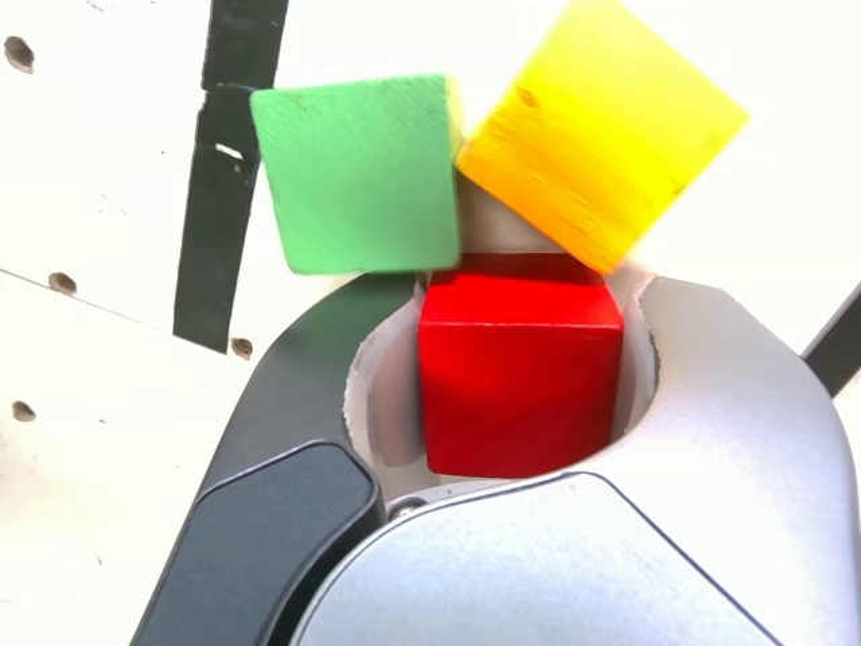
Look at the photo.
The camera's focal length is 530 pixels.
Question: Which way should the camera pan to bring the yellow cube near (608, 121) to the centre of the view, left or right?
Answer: Right

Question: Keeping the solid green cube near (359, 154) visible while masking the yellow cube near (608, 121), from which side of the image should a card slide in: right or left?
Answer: Right

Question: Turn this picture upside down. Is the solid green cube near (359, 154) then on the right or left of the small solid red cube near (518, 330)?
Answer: Right

